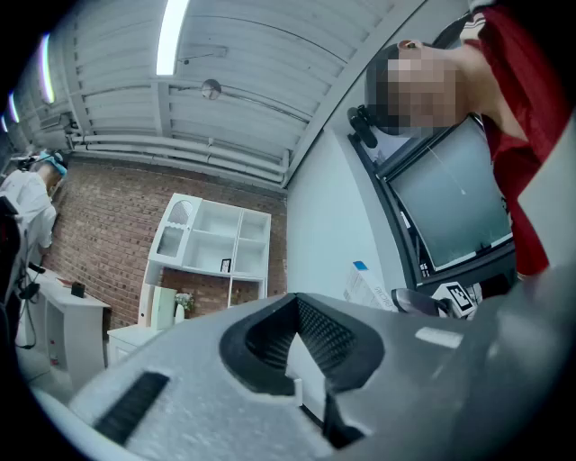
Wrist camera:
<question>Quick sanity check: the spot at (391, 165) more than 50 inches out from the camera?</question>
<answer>No.</answer>
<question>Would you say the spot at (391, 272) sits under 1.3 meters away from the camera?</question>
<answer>Yes.</answer>
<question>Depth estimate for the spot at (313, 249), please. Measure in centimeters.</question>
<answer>The estimated depth of the spot at (313, 249) from the camera is 120 centimeters.</answer>
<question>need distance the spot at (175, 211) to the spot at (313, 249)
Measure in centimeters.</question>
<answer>The 3D distance between the spot at (175, 211) and the spot at (313, 249) comes to 133 centimeters.</answer>
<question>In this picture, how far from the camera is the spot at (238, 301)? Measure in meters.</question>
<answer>The distance from the camera to the spot at (238, 301) is 1.22 meters.</answer>
